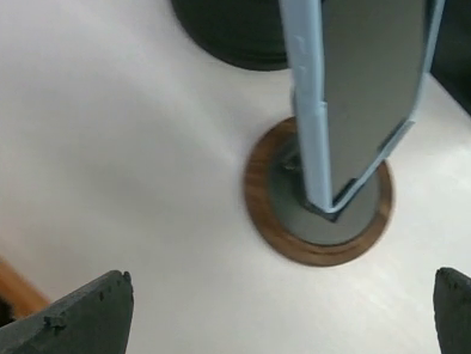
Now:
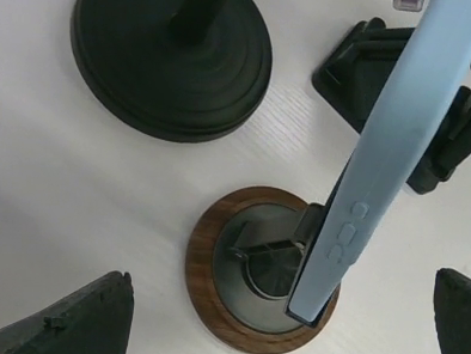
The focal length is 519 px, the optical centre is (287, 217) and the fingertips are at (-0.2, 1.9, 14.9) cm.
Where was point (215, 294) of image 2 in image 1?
[265, 202]
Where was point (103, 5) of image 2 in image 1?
out of view
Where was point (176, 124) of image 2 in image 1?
[248, 52]
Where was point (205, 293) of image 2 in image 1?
[257, 200]
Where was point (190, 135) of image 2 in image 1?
[258, 62]
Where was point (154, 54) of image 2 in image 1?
out of view
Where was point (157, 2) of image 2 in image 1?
out of view
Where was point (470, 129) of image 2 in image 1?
out of view
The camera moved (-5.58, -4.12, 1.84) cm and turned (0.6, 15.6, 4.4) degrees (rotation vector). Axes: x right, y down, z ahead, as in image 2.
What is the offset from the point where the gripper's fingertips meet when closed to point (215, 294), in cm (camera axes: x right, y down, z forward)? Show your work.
Same point in image 1: (265, 202)
Lens distortion: small
Without the rotation = (265, 202) rotated by (-0.6, -15.6, -4.4) degrees = (117, 214)
Disparity in x = 117 − 215 = -98 px
Pixels from centre = 117 − 287 = -170 px
Depth = (focal length × move right − pixels from centre × move ahead) ÷ disparity = (519 × (-5.58) − (-170) × 1.84) ÷ (-98) = (-2896.02 − (-312.8)) ÷ (-98) = -2583.22 ÷ (-98) = 26.4 cm
Right of the camera = (x − centre x) × depth ÷ focal length = (215 − 287) × 26.4 ÷ 519 = -3.7 cm
Down from the camera = (y − centre y) × depth ÷ focal length = (294 − 217) × 26.4 ÷ 519 = 3.9 cm
Offset = (right, down, depth) − fingertips = (-3.7, 3.9, 26.4) − (-0.2, 1.9, 14.9) = (-3.5, 2.0, 11.5) cm
If I closed now, would that point be between the fingertips? no
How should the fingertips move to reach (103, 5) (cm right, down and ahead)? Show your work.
Same point in image 1: out of view, so can't triangulate
Depth by eye ≈ 26.3 cm
Right of the camera = (x − centre x) × depth ÷ focal length = (103 − 287) × 26.3 ÷ 519 = -9.3 cm
Down from the camera = (y − centre y) × depth ÷ focal length = (5 − 217) × 26.3 ÷ 519 = -10.7 cm
Offset = (right, down, depth) − fingertips = (-9.3, -10.7, 26.3) − (-0.2, 1.9, 14.9) = (-9.1, -12.6, 11.4) cm
If I closed now, would that point be between the fingertips? no
